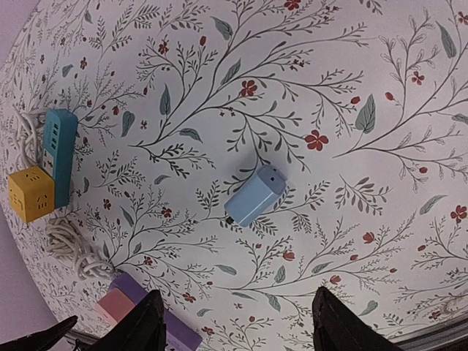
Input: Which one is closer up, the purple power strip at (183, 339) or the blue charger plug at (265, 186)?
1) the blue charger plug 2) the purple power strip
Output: 1) the blue charger plug
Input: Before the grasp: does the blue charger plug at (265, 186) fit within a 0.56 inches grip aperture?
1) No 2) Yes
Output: 1) No
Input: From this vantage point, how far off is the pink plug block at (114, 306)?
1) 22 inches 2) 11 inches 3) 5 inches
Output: 2) 11 inches
